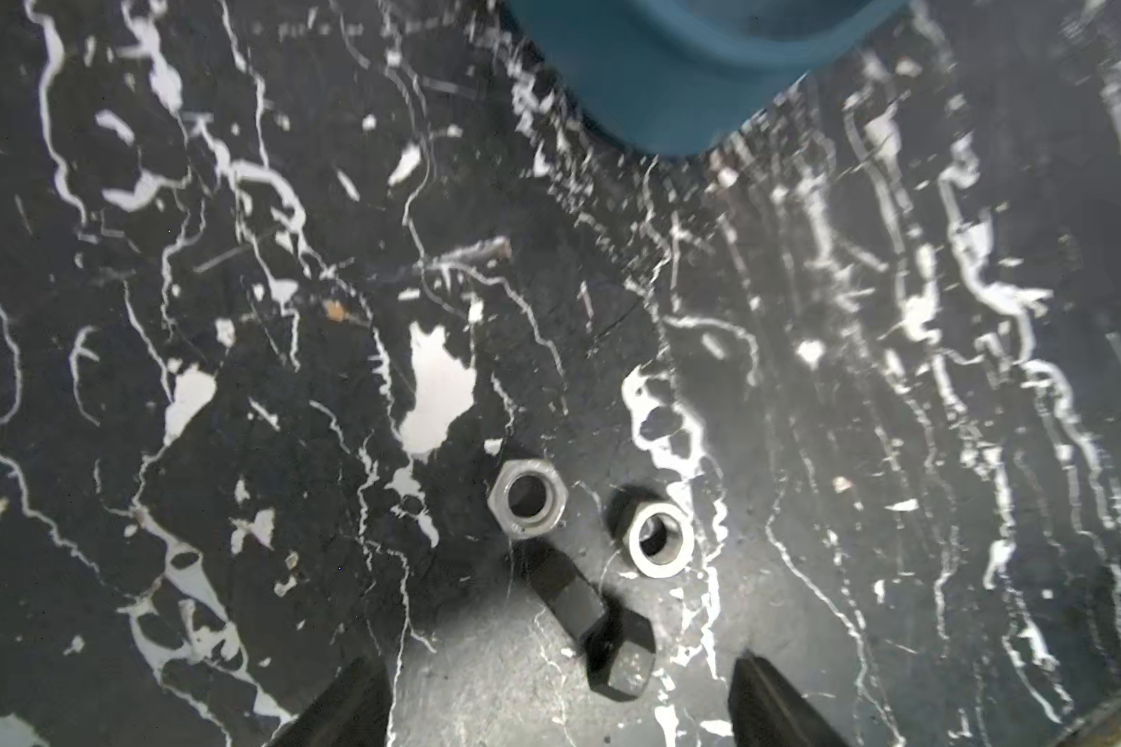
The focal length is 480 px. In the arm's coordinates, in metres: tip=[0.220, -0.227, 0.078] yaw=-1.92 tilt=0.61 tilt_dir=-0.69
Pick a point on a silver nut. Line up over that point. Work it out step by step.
Silver nut: at (529, 495)
Going straight down, the gripper lands at: (519, 593)
Offset right in the picture ≈ 0.004 m
Offset up in the picture ≈ 0.031 m
Picture right, in the arm's axes = (cos(yaw), sin(yaw)) = (cos(-1.92), sin(-1.92)) = (-0.342, -0.940)
Picture up, in the arm's axes = (-sin(yaw), cos(yaw)) = (0.940, -0.342)
Move = offset right × picture right + offset up × picture up = 0.004 × (-0.342, -0.940) + 0.031 × (0.940, -0.342) = (0.028, -0.014) m
Goal = tip + move = (0.220, -0.227) + (0.028, -0.014) = (0.248, -0.241) m
Distance to move = √(0.028² + (-0.014)²) = 0.031 m
Lined up already (within 0.02 m)? 0.031 ≥ 0.02, so no
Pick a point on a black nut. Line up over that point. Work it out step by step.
Black nut: at (624, 646)
Going straight down, the gripper lands at: (519, 593)
Offset right in the picture ≈ 0.029 m
Offset up in the picture ≈ -0.011 m
Picture right, in the arm's axes = (cos(yaw), sin(yaw)) = (cos(-1.92), sin(-1.92)) = (-0.342, -0.940)
Picture up, in the arm's axes = (-sin(yaw), cos(yaw)) = (0.940, -0.342)
Move = offset right × picture right + offset up × picture up = 0.029 × (-0.342, -0.940) + (-0.011) × (0.940, -0.342) = (-0.020, -0.023) m
Goal = tip + move = (0.220, -0.227) + (-0.020, -0.023) = (0.200, -0.250) m
Distance to move = √((-0.020)² + (-0.023)²) = 0.030 m
Lined up already (within 0.02 m)? 0.030 ≥ 0.02, so no
